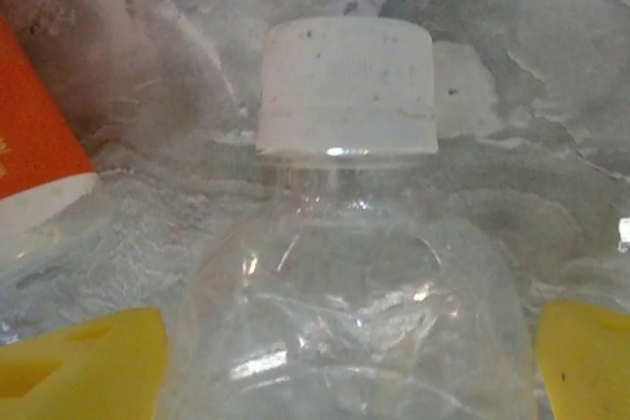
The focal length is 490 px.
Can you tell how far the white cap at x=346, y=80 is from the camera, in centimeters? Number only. 8
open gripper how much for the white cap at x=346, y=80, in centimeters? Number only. 3
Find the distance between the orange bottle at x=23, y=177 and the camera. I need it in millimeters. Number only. 83
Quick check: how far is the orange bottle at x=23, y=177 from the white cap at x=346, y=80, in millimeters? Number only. 58
